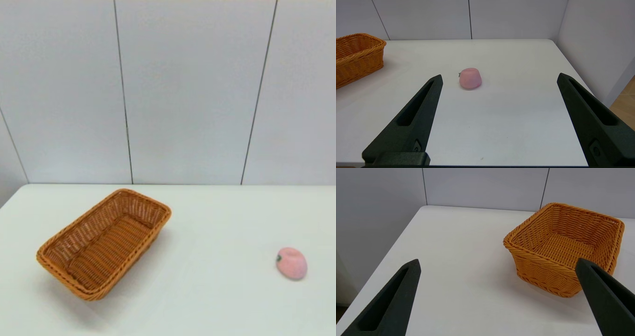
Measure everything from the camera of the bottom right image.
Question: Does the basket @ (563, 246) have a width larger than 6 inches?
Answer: yes

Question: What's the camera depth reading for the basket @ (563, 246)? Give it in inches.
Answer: The estimated depth of the basket @ (563, 246) from the camera is 21.6 inches.

